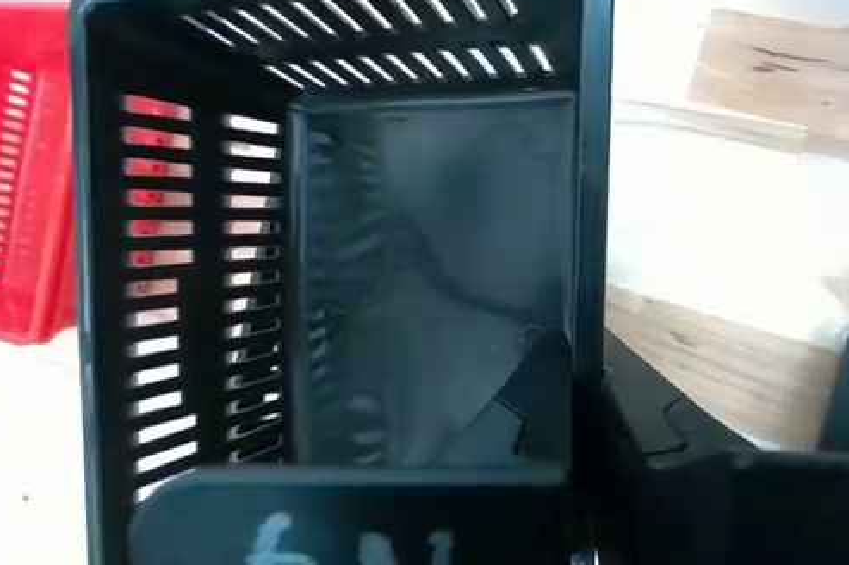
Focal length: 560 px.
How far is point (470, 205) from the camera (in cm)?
16.0
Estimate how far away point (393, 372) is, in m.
0.17
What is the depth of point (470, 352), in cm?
16.0
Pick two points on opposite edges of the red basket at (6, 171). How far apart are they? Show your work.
Physical size ≈ 15.9 cm
Edges: (14, 2), (14, 341)
Size in pixels = 341 - 2 = 339 px
